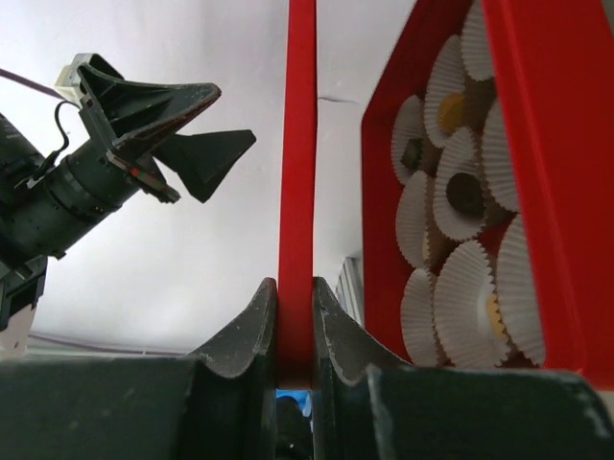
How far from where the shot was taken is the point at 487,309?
0.220m

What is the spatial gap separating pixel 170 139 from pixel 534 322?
0.322 metres

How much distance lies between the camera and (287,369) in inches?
4.39

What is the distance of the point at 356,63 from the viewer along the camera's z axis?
47.6 cm

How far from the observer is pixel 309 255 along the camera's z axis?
12.7 cm

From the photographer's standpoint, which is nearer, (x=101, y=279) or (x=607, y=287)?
(x=607, y=287)

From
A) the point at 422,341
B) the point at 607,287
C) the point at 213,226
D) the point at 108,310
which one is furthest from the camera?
the point at 108,310

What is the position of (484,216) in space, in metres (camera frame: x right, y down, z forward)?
(0.108, -0.010, 0.226)

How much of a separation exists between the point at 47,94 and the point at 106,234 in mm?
225

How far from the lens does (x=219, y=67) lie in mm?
472

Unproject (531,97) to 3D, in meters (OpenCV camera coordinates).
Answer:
(0.092, -0.056, 0.153)

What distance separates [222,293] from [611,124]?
0.639 meters

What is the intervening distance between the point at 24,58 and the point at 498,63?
53.4cm

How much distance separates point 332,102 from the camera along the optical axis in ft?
1.655

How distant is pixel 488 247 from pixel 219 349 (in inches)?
7.37

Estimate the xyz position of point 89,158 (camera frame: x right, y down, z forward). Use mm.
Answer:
(-173, -59, 296)

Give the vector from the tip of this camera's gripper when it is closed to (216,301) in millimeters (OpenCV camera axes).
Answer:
(-168, 110, 565)

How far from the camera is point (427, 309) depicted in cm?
27.8

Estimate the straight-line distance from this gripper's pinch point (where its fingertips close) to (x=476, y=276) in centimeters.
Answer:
13.2

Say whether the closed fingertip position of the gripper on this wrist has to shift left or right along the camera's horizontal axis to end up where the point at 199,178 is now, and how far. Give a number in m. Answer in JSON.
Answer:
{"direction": "left", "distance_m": 0.092}

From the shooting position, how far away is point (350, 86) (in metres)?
0.493

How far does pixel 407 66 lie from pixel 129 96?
0.732 feet

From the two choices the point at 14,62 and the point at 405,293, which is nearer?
the point at 405,293

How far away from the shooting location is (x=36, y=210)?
302mm

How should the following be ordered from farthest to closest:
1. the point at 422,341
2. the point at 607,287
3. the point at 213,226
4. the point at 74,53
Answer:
the point at 213,226 > the point at 74,53 > the point at 422,341 > the point at 607,287

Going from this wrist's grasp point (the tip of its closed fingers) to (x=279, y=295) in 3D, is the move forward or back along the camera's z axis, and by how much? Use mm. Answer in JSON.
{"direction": "back", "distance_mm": 26}
